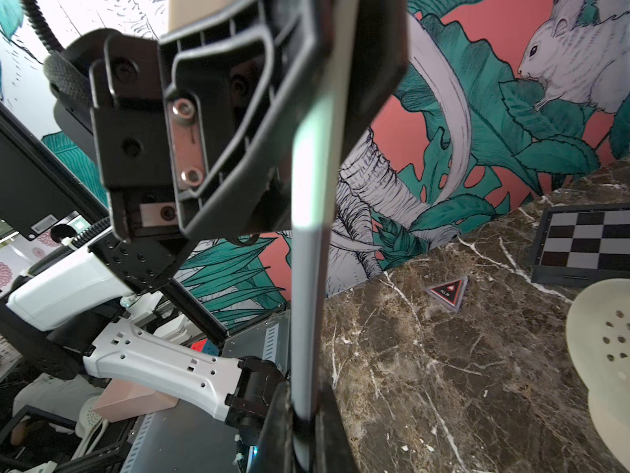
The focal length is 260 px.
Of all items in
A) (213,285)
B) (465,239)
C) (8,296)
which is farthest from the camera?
(213,285)

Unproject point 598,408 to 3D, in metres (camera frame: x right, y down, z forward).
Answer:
(0.291, 0.165, 0.284)

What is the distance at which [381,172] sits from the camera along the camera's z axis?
0.55 metres

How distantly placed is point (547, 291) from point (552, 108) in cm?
33.1

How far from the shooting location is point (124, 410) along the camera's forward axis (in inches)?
25.84

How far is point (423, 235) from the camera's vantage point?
2.057ft

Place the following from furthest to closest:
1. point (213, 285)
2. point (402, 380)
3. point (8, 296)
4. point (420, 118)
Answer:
point (213, 285), point (420, 118), point (402, 380), point (8, 296)

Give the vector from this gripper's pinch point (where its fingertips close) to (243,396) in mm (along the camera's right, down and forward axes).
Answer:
(-91, 147, 250)

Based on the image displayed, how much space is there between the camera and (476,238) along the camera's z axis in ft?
1.77

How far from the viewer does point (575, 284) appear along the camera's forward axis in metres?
0.38

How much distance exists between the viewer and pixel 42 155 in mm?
495

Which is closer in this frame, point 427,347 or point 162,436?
point 427,347

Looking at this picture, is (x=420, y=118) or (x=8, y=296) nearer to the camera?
(x=8, y=296)

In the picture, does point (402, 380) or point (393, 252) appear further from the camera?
point (393, 252)

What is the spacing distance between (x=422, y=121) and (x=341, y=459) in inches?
21.62

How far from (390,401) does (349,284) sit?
0.32 meters

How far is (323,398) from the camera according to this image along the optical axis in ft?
0.27

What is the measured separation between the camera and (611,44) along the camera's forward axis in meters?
0.48

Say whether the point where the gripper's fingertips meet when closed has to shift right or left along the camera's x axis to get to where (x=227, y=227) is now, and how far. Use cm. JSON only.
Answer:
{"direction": "left", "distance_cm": 2.6}

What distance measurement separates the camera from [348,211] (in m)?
0.59

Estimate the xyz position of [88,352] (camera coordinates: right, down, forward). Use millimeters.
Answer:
(-284, 136, 311)

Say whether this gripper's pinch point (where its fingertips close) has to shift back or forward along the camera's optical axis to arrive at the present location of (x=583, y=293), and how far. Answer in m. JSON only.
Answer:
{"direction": "forward", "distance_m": 0.150}

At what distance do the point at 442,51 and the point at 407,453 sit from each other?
1.868 feet

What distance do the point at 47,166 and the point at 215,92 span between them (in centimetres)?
65.4

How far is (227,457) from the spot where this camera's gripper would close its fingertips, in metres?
0.50

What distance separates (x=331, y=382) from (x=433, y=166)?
0.44m

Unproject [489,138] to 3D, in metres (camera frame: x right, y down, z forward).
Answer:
(0.335, -0.174, 0.534)
